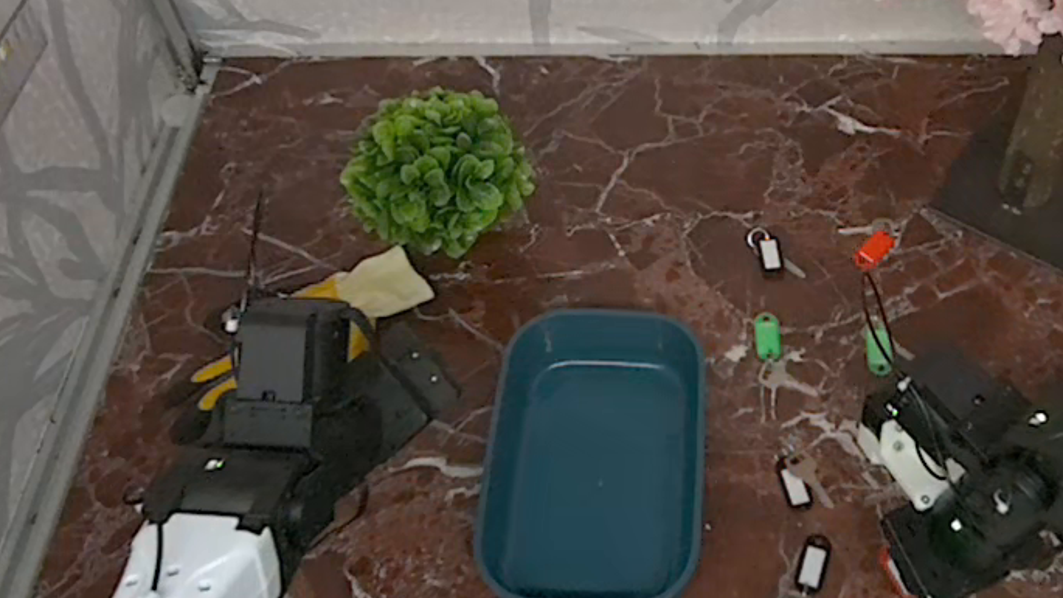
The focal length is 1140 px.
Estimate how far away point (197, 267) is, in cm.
106.6
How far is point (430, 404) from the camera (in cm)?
78.1
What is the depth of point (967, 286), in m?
1.05
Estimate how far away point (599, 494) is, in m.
0.92
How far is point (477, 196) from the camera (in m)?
0.97
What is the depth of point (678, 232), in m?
1.08
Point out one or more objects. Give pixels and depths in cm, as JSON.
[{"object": "green ball potted plant", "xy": [441, 171], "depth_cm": 95.8}, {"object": "brown tree trunk", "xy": [1028, 174], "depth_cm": 105.4}, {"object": "dark metal base plate", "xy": [1060, 229], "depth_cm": 108.4}]
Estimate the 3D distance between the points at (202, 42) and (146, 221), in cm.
21.9
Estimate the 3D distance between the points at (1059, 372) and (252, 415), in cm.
67.0
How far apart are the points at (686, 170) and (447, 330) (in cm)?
28.3
